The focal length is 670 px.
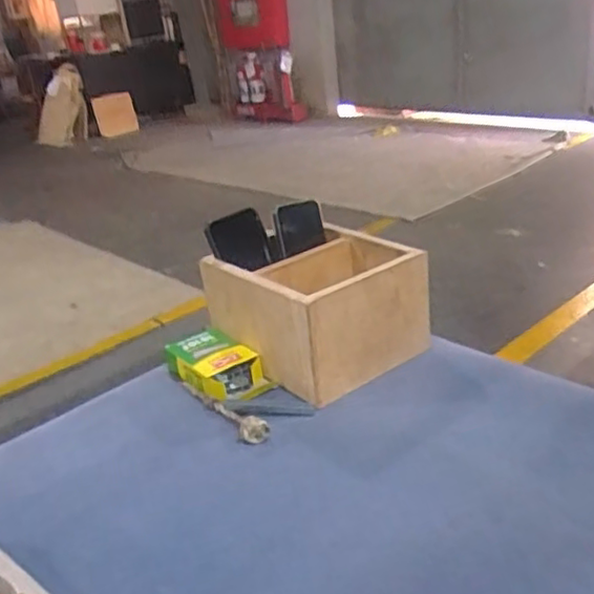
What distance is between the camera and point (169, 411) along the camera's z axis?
0.764 meters

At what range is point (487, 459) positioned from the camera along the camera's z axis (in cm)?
64.0

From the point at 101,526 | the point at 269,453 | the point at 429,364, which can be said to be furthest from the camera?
the point at 429,364

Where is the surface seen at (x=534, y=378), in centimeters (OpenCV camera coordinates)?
(27.5, 9.5, 76.6)

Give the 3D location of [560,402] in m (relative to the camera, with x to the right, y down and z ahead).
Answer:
(0.284, 0.114, 0.712)

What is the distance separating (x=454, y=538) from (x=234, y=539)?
18.6cm

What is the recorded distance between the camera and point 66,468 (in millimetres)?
702

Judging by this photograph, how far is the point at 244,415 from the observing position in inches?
29.42

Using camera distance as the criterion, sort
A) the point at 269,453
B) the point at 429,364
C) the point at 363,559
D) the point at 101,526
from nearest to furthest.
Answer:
1. the point at 363,559
2. the point at 101,526
3. the point at 269,453
4. the point at 429,364

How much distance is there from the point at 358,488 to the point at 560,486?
18.3cm

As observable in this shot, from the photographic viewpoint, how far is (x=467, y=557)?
1.761 ft

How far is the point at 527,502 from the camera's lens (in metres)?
0.587

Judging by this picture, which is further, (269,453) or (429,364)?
(429,364)

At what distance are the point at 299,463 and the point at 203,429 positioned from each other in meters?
0.128

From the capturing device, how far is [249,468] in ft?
2.194

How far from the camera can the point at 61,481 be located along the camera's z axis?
68.6 cm

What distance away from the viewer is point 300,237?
0.902 metres

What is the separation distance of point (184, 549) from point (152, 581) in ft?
0.124

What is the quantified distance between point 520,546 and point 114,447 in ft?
1.363

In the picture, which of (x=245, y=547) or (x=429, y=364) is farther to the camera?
(x=429, y=364)

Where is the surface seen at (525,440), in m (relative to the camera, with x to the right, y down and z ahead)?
(0.228, 0.143, 0.660)

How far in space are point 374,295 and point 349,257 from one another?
124mm

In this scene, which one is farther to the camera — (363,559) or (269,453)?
(269,453)
